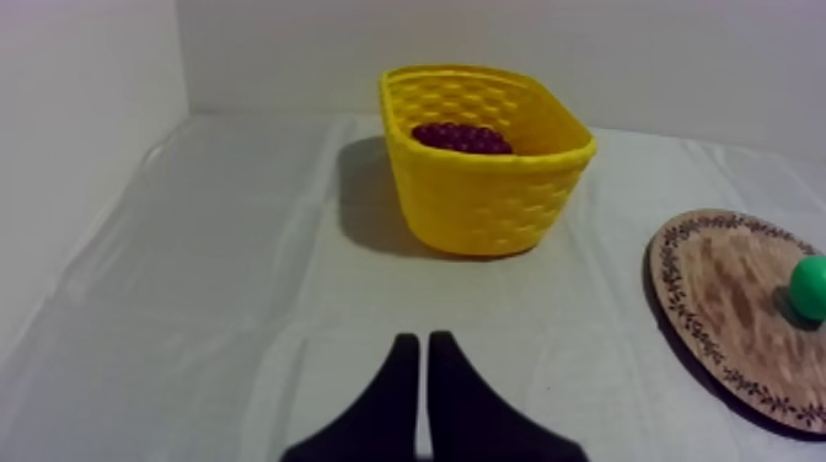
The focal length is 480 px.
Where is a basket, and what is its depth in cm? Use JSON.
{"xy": [483, 200], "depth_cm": 37.6}
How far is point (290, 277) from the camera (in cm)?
40.2
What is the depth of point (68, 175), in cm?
40.7
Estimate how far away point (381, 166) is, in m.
0.55
